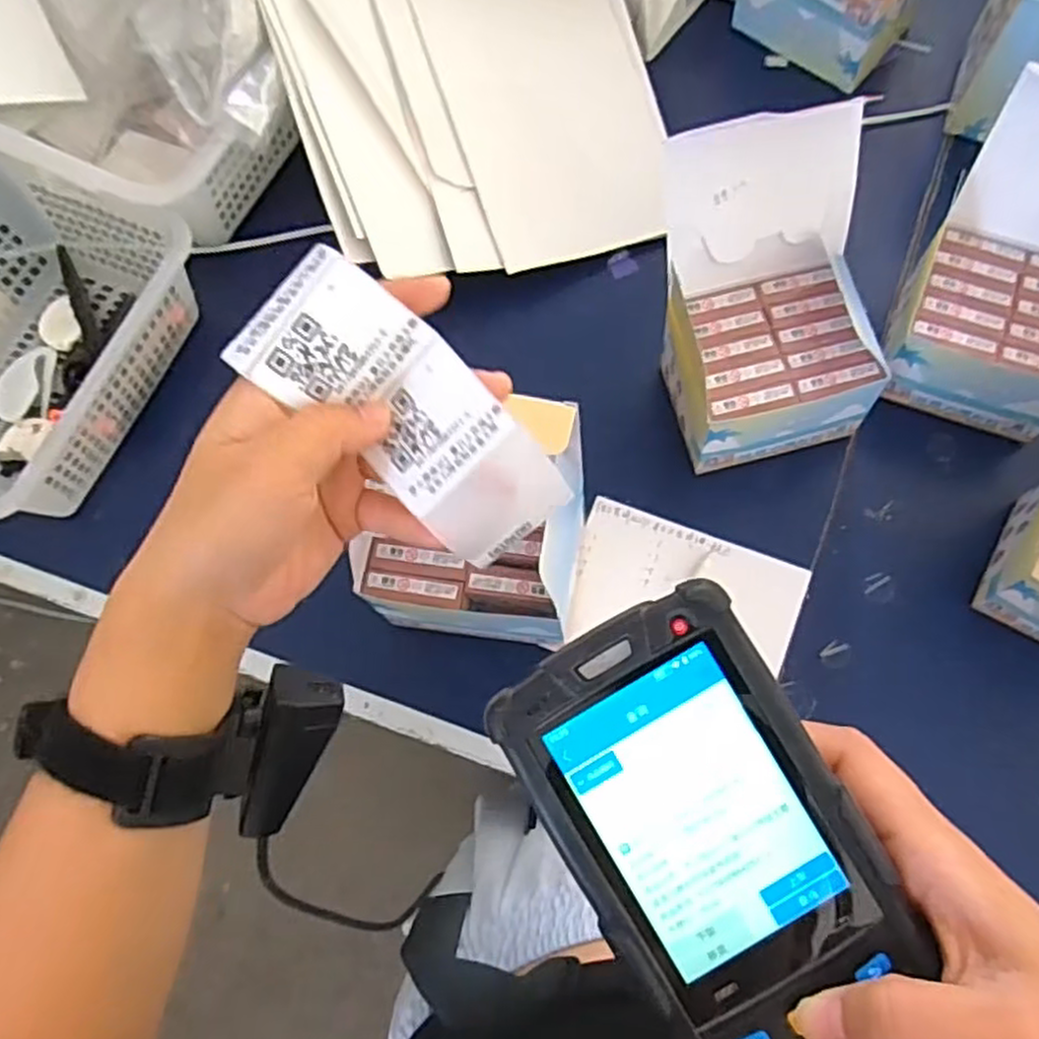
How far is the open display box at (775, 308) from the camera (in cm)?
53.1
